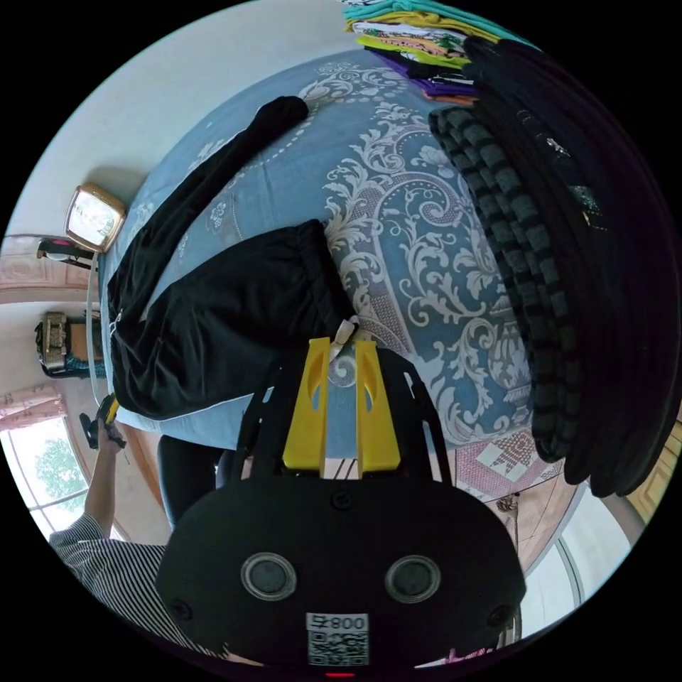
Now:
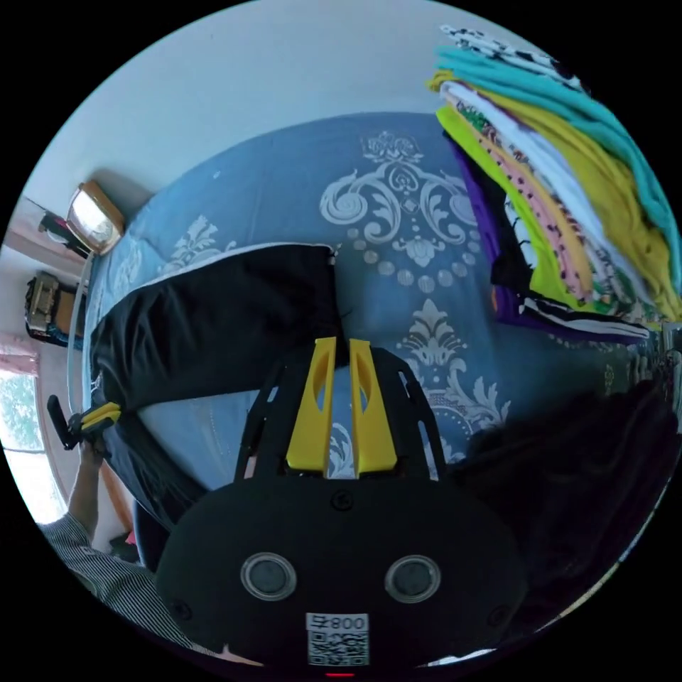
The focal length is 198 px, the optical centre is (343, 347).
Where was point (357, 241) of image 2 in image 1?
[329, 99]
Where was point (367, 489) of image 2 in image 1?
on the gripper
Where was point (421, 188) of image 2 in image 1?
[362, 76]
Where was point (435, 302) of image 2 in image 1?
[387, 102]
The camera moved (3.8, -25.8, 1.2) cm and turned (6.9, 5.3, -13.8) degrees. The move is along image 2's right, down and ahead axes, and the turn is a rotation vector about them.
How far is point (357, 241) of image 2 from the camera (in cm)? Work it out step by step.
Match in image 1: (329, 99)
Lens distortion: too large to triangulate
Depth by eye ~ 19.6 cm
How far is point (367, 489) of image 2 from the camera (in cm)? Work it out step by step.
Match in image 1: it moves with the camera, so can't triangulate
Depth by eye ~ 4.7 cm
